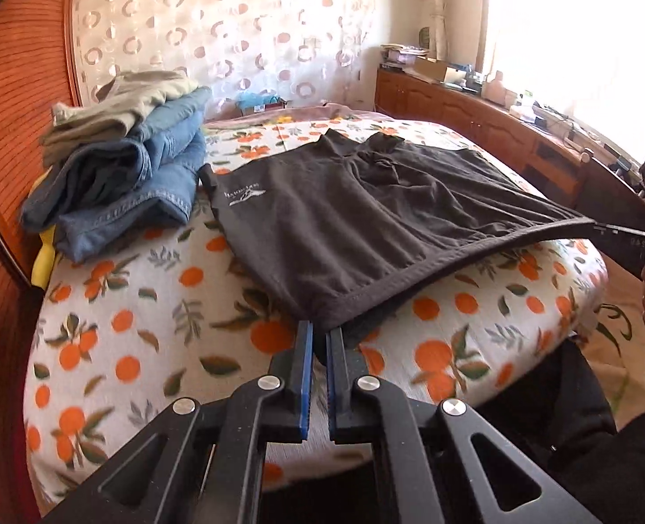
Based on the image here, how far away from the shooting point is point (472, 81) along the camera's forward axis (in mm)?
1405

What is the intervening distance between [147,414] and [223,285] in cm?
10.7

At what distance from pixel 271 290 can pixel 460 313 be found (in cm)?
13.6

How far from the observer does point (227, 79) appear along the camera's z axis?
157.5 centimetres

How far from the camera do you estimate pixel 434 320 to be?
17.8 centimetres

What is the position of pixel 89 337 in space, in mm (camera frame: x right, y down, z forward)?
(-174, 56, 146)

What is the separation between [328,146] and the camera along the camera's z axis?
1.104 ft

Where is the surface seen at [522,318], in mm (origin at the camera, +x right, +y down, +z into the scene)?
(163, 45, 178)

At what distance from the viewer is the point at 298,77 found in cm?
174.5

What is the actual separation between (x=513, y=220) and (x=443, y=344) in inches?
7.24

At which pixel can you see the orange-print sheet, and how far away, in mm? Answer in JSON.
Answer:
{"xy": [147, 302], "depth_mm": 174}

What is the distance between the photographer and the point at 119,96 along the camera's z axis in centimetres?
17.5

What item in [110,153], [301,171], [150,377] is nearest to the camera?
[150,377]

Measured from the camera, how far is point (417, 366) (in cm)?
15.3

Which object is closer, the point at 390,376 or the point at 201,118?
the point at 390,376

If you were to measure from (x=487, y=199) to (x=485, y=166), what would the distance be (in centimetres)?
14.6

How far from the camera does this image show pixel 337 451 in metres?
0.120

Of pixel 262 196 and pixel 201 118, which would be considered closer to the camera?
pixel 262 196
